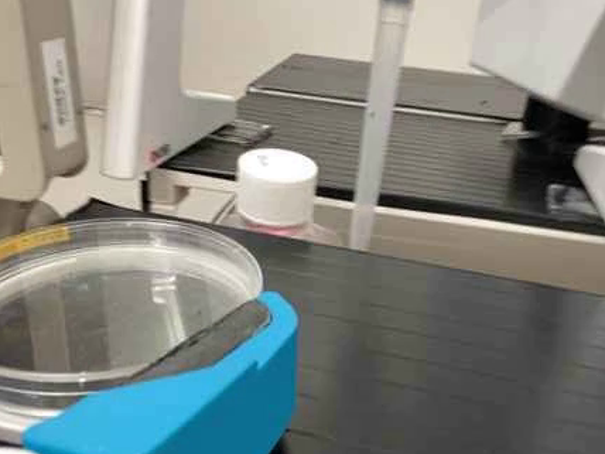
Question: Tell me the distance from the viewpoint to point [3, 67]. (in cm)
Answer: 29.2 cm

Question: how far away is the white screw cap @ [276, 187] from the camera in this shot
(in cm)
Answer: 30.6 cm

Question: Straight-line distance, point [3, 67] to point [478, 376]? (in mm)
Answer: 238 mm

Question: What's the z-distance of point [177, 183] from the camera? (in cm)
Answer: 38.9 cm

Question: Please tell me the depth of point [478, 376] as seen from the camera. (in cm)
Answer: 21.5 cm

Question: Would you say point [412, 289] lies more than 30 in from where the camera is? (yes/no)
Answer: No

